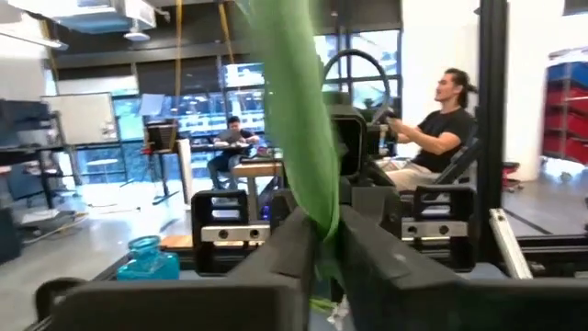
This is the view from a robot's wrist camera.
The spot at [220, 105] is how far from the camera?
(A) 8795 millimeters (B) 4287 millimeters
(B)

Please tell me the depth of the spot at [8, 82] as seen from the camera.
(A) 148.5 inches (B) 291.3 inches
(A)

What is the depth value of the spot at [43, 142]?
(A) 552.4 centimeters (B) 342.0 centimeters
(B)

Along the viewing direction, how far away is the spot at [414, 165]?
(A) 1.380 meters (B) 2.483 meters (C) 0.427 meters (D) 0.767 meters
(B)

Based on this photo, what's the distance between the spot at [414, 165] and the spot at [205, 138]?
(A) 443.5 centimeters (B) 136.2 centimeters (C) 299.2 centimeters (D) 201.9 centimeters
(C)

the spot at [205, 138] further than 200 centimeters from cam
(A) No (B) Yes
(B)

